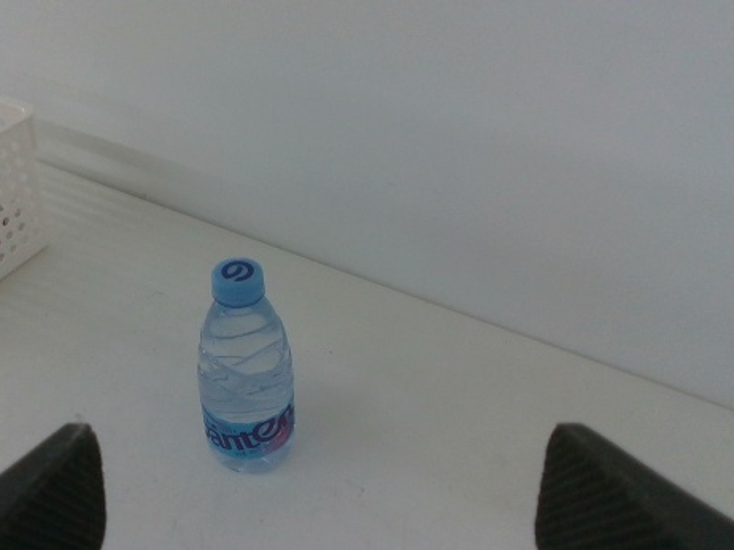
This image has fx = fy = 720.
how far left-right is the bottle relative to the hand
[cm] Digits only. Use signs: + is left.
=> 3.1
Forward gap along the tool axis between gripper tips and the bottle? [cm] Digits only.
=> 29.7
